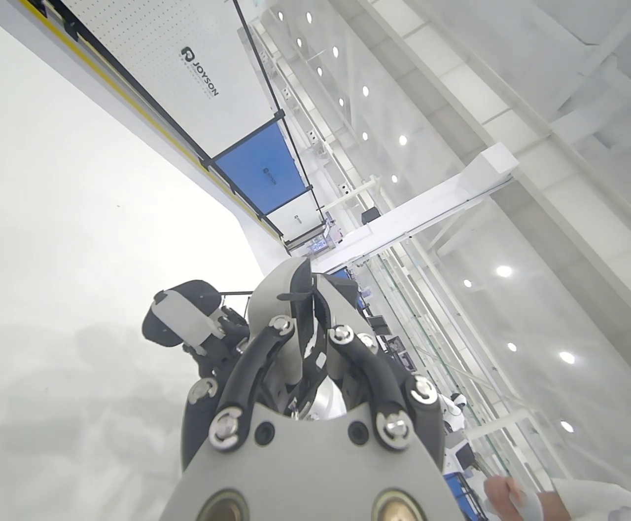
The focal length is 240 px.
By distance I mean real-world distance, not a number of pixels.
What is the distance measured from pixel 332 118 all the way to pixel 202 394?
613.1cm

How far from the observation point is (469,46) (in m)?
2.52

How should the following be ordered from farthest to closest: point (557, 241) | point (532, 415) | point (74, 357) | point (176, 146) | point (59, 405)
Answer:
1. point (532, 415)
2. point (557, 241)
3. point (176, 146)
4. point (74, 357)
5. point (59, 405)

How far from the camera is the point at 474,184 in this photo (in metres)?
2.62

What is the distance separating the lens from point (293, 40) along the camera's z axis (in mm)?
4878

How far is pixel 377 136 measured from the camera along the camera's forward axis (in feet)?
14.20

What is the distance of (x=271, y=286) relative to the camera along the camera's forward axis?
110 mm

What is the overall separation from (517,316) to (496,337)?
0.74m

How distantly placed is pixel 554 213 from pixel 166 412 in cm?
338.4

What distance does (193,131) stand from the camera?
75.64 inches

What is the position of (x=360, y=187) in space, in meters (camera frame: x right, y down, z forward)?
(1.073, -1.847, 4.720)

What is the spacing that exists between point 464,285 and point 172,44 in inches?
198.44

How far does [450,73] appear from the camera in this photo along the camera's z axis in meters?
2.67

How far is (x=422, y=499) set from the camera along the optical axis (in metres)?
0.05

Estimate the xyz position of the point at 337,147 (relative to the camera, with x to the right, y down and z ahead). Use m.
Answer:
(0.668, -2.953, 5.190)

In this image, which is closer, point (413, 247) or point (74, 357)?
point (74, 357)

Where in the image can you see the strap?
[237,293]

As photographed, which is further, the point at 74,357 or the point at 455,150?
the point at 455,150
